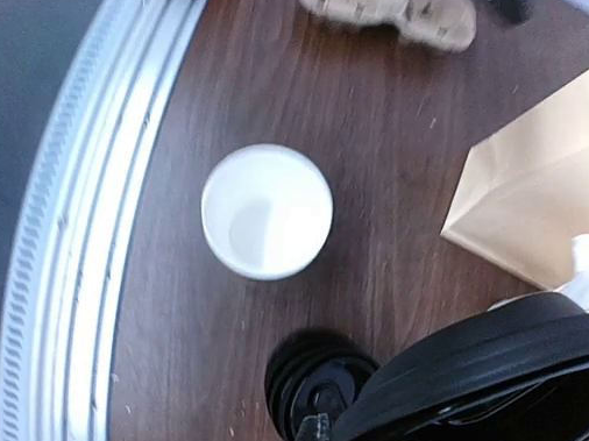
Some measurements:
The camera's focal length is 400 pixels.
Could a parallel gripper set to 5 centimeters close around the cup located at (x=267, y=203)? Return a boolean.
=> False
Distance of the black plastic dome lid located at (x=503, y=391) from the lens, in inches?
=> 2.3 inches
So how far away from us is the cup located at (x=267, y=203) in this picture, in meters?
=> 0.266 meters
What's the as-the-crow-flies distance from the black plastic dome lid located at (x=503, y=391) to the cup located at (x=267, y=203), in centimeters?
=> 22.7 centimeters
